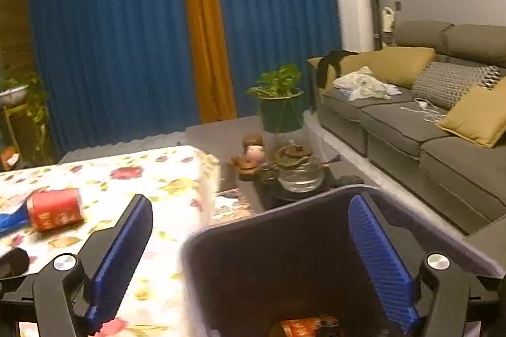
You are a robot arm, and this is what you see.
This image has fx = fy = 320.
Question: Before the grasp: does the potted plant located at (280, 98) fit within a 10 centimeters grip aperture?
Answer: no

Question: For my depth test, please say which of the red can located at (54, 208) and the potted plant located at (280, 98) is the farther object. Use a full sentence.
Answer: Looking at the red can located at (54, 208) and the potted plant located at (280, 98), the one further back is the potted plant.

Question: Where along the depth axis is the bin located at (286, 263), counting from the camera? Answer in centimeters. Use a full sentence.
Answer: The depth of the bin located at (286, 263) is 33.0 centimeters.

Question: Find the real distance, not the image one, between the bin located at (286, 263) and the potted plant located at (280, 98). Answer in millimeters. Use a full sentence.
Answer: From the bin located at (286, 263) to the potted plant located at (280, 98) it is 985 millimeters.

